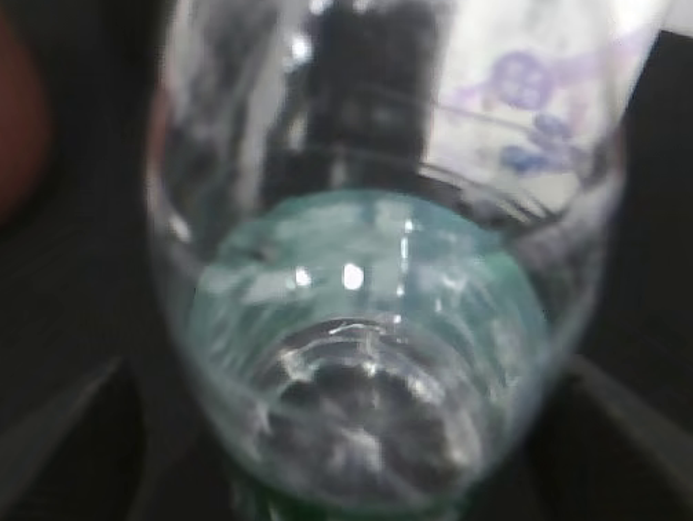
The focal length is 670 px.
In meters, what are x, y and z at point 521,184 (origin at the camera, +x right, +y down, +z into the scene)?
(0.054, -0.023, 0.208)

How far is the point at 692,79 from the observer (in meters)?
0.242

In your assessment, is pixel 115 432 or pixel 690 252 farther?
pixel 690 252

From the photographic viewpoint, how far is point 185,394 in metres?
0.171

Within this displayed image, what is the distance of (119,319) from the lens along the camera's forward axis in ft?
0.594

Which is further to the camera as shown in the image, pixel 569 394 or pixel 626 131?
pixel 626 131

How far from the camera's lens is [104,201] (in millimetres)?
202

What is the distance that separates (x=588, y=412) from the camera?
0.094m

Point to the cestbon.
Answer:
(369,372)

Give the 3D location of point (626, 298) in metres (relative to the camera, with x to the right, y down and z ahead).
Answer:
(0.078, 0.011, 0.190)

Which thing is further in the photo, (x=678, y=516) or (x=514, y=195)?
(x=514, y=195)

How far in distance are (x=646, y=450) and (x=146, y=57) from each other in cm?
21.1

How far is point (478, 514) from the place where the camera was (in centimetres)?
15.8

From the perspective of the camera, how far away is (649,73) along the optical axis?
24.5 centimetres

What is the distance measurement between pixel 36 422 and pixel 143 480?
0.235ft

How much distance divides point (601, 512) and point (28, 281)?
157 mm

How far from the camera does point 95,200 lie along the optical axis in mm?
202

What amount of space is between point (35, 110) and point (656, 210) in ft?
0.621
